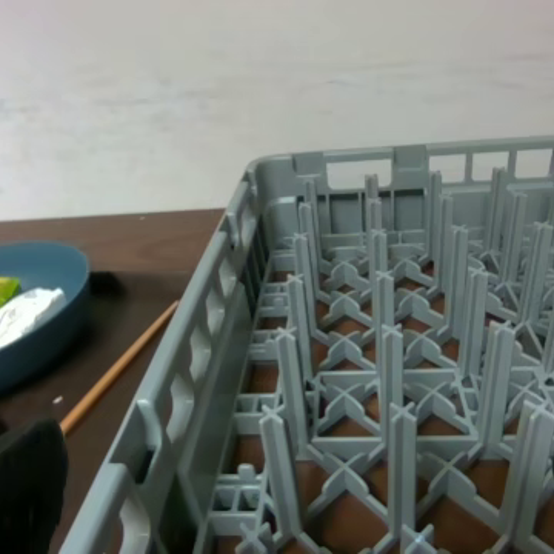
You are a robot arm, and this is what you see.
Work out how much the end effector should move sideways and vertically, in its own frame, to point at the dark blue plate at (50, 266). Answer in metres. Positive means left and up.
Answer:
+0.238, -0.114
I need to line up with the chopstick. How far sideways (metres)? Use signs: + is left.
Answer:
+0.141
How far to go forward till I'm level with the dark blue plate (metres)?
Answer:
0.351
